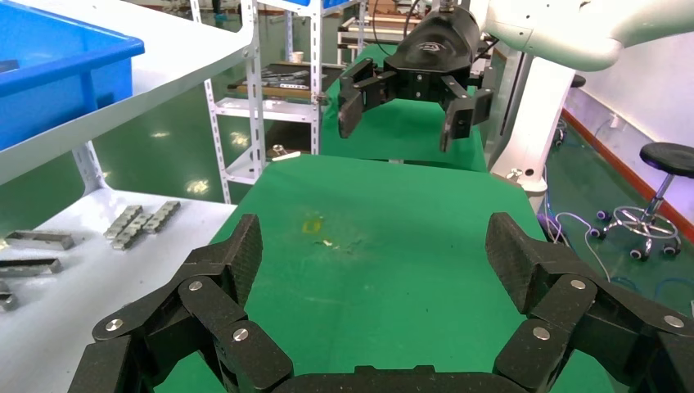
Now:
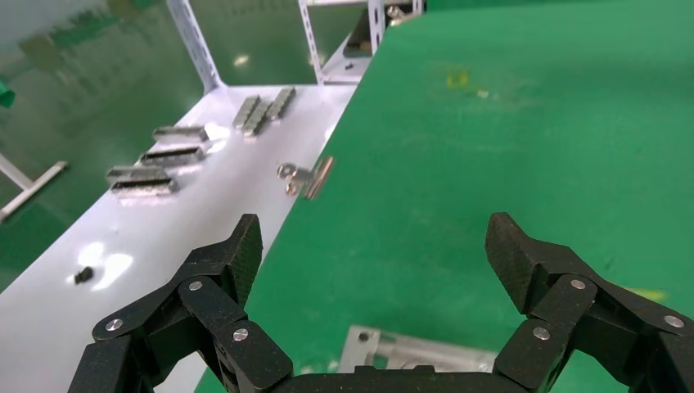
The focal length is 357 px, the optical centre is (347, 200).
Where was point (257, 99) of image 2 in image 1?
[138, 210]
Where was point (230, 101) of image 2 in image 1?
[110, 206]
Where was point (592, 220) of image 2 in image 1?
hidden
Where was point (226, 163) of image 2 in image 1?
[84, 278]
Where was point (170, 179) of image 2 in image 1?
[9, 295]
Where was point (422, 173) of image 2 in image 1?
[255, 322]
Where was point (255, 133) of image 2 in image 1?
[126, 247]
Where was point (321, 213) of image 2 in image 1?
hidden
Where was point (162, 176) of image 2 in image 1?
[1, 290]
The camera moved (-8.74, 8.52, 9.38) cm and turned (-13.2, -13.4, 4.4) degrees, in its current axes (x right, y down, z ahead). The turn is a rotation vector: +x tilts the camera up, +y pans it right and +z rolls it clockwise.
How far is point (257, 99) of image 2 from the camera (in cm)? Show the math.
In image 1: (138, 210)
Lens distortion: small
Without the rotation = (138, 210) rotated by (13.2, 13.4, -4.4) degrees = (234, 141)
Shift in y = 141 − 99 = 42 px
Pixels from centre = 141 − 200 = -59 px
Depth = (focal length × move down − pixels from centre × move ahead) / shift = (357 × 8.52 − (-59) × 9.38) / 42 = (3041.64 − (-553.42)) / 42 = 3595.06 / 42 = 85.6 cm
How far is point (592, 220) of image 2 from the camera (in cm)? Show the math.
In image 1: hidden, so can't triangulate
Depth by eye ≈ 34.0 cm
